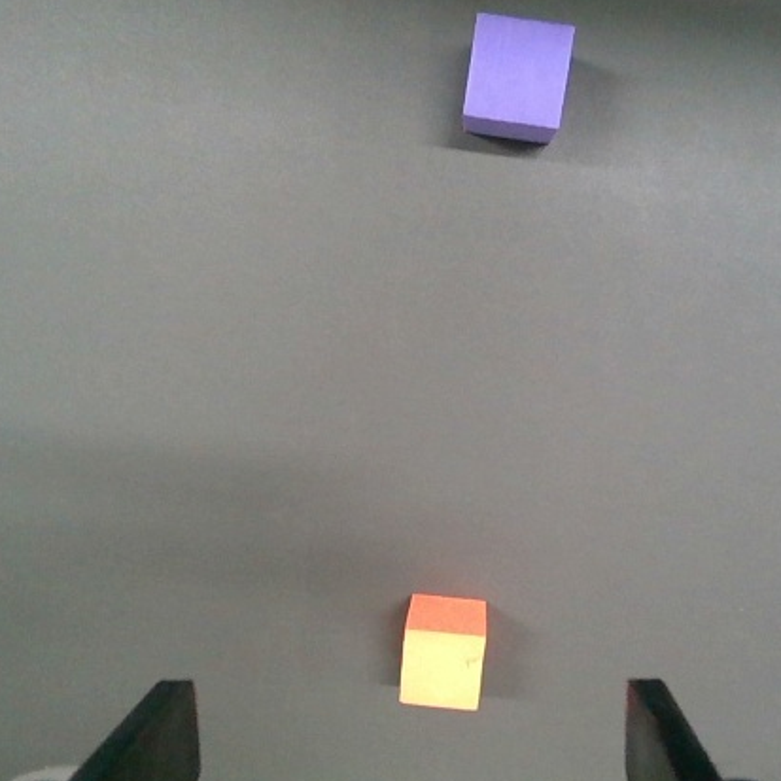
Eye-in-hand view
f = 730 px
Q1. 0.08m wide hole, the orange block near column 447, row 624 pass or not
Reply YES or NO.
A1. YES

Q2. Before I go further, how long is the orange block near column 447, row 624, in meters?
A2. 0.082m

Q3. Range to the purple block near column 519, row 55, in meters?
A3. 0.451m

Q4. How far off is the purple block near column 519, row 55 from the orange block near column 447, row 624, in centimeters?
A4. 39.3cm

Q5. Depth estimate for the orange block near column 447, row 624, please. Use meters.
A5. 0.552m

